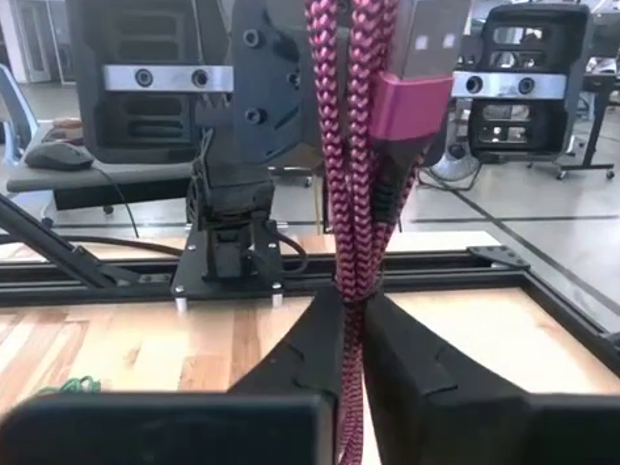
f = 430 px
1. Which is further into the scene, the surface at (95, 28) or the surface at (413, 288)?
As for the surface at (95, 28) and the surface at (413, 288), the farther away is the surface at (413, 288).
2. Which has the larger depth value, the surface at (181, 180) or the surface at (261, 236)?
Between the surface at (181, 180) and the surface at (261, 236), the greater distance from the camera belongs to the surface at (181, 180).
3. Guess how far the surface at (553, 291) is from the lens. Round it.
The distance between the lens and the surface at (553, 291) is 52 centimeters.
4. How far off is the surface at (8, 297) from whoever took this picture? Round it.
The depth of the surface at (8, 297) is 49 centimeters.
5. Distance of the surface at (261, 236) relative to the surface at (437, 33)? Round it.
The estimated distance from the surface at (261, 236) to the surface at (437, 33) is 44 centimeters.
6. Camera distance of the surface at (437, 33)? Round it.
Looking through the camera, the surface at (437, 33) is about 8 centimeters away.
